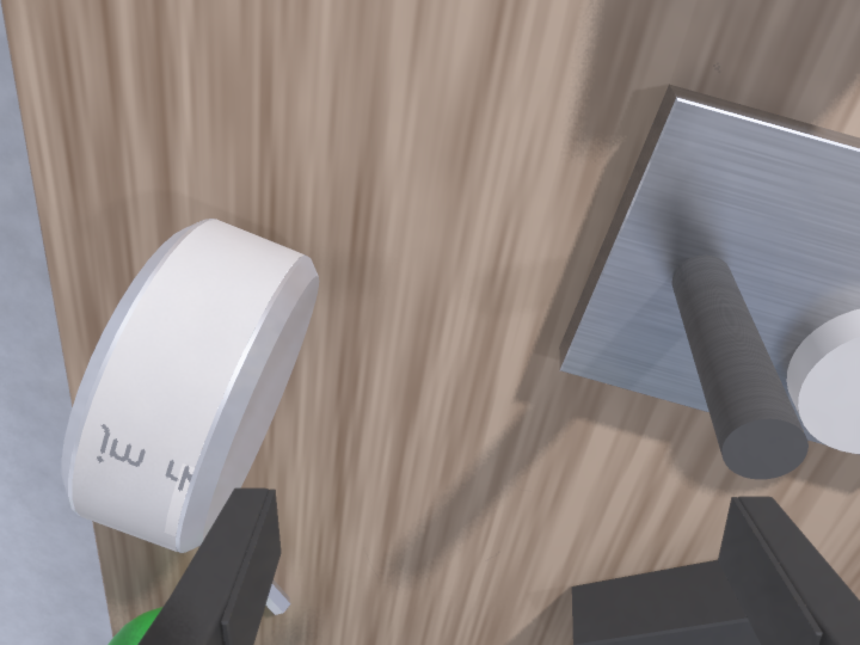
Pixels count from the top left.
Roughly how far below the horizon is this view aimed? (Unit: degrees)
~57 degrees
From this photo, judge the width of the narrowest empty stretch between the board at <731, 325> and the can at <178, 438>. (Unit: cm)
~7 cm
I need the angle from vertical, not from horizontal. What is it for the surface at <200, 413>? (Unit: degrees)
~57 degrees
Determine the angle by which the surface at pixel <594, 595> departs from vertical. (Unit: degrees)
~0 degrees
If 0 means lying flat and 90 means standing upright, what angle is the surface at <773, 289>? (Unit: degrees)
~0 degrees
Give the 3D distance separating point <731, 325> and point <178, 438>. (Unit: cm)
~12 cm
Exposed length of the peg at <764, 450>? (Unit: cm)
~7 cm
